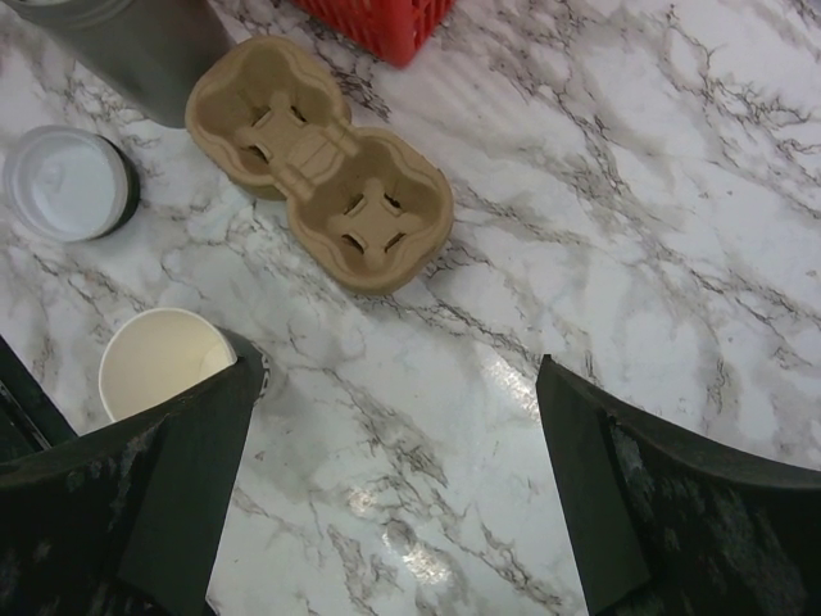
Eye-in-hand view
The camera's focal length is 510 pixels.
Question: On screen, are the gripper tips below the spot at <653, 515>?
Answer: no

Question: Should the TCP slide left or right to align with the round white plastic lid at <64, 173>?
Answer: left

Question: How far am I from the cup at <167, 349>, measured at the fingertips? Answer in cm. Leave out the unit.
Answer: 27.9

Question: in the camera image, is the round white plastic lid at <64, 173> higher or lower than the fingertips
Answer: higher

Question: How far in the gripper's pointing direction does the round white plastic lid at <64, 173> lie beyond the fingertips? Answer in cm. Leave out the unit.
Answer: 28.1

